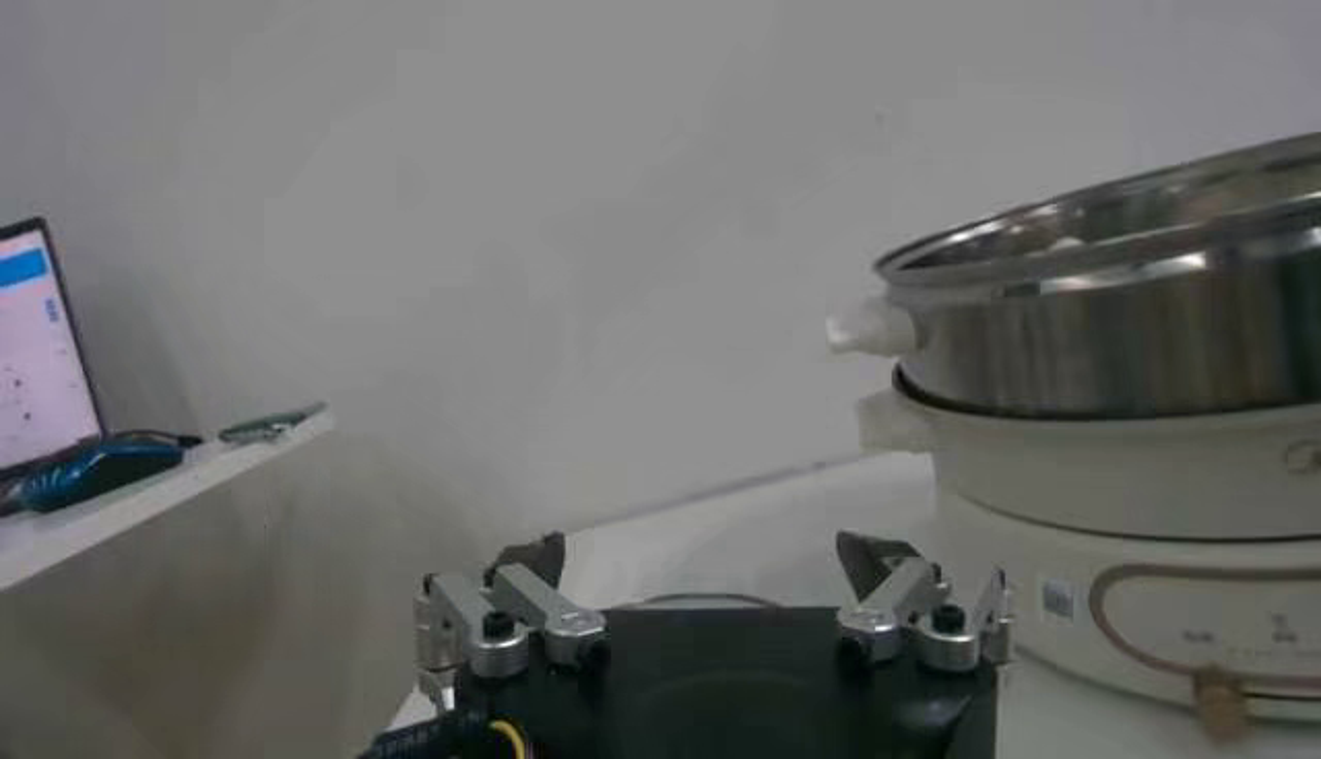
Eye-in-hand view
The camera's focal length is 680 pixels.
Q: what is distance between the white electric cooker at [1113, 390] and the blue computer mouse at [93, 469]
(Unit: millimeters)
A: 636 mm
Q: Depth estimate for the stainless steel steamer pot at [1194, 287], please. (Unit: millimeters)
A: 247 mm
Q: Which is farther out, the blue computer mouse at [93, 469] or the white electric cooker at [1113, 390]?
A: The blue computer mouse
